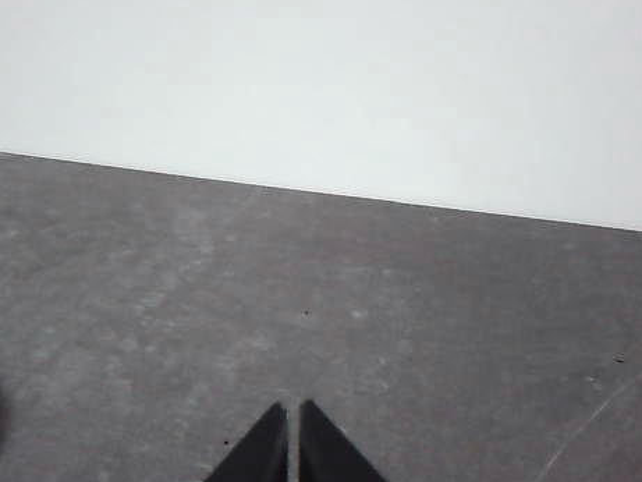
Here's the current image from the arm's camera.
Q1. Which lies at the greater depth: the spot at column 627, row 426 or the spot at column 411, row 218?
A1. the spot at column 411, row 218

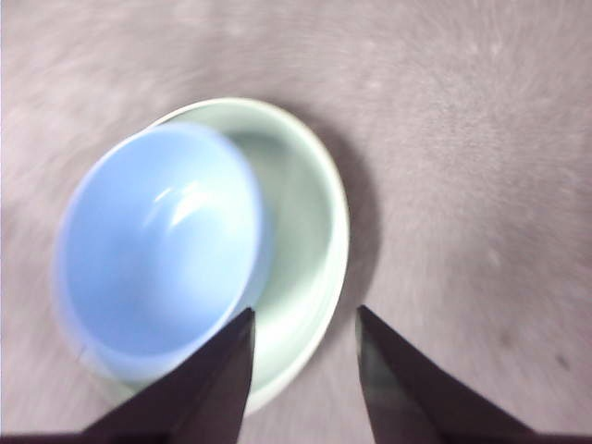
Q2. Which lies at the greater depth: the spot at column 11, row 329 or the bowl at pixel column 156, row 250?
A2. the spot at column 11, row 329

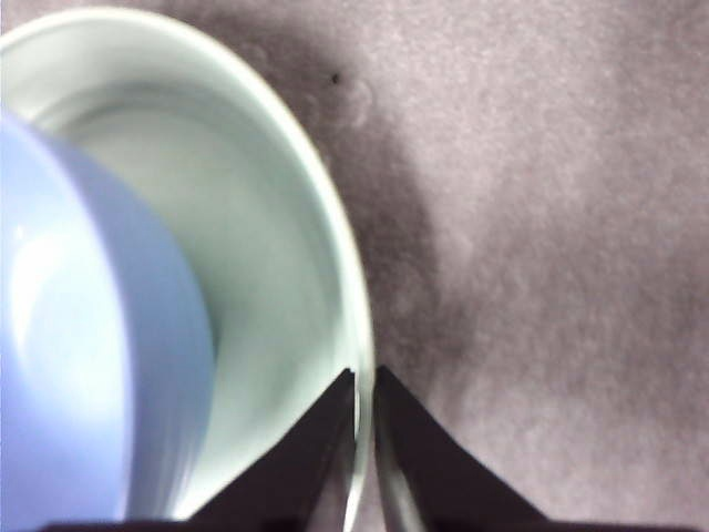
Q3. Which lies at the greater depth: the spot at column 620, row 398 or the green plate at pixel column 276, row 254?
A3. the green plate at pixel column 276, row 254

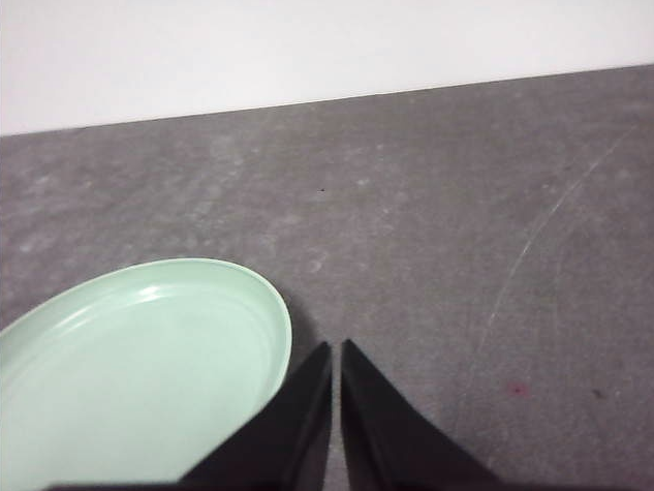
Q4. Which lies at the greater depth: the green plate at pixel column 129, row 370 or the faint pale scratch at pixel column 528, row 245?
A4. the faint pale scratch

